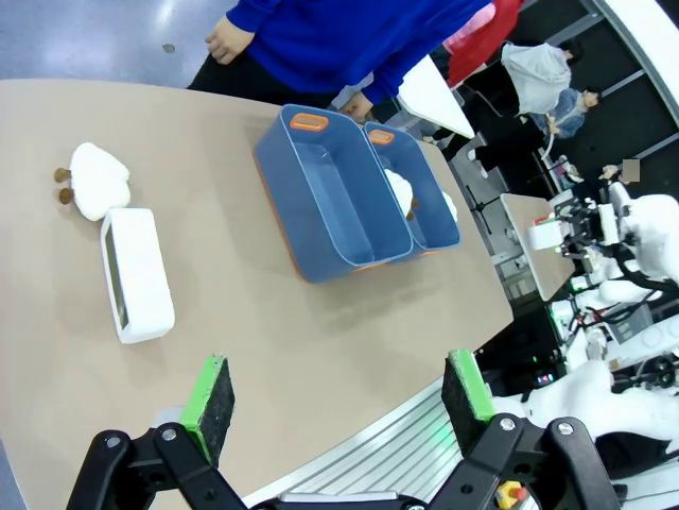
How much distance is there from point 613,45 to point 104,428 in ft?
19.22

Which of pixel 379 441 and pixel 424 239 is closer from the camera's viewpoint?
pixel 379 441

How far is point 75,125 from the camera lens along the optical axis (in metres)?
0.40

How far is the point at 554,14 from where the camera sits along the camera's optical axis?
3.82 metres

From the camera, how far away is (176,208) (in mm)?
476

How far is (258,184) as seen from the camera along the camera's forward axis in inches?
23.35

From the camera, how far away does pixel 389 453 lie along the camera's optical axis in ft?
2.05

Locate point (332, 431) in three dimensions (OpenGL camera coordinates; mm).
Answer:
(-9, -241, -507)

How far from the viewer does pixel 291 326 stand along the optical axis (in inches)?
21.03

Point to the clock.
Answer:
(136, 276)

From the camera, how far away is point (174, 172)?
49.3 centimetres

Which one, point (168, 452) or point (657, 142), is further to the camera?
point (657, 142)

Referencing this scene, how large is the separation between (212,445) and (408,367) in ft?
1.99

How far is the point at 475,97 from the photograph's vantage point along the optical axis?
10.837ft

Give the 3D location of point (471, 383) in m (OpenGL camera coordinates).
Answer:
(0.042, -0.038, -0.112)

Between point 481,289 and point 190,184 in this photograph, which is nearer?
point 190,184

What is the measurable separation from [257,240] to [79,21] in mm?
1774

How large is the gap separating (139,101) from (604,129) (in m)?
5.45
